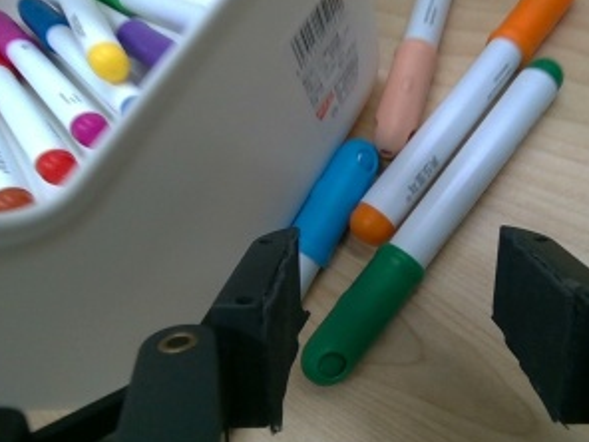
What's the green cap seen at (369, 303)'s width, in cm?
1.5 centimetres
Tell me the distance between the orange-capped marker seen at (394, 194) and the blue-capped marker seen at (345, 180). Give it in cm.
The distance is about 1.8 centimetres.
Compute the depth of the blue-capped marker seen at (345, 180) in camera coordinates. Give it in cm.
I'd say 14.8 centimetres.
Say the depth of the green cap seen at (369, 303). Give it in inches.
Close to 5.2 inches.
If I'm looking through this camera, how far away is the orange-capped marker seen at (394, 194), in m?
The depth is 0.143 metres.
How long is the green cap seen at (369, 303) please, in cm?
Roughly 4.7 centimetres at its longest.
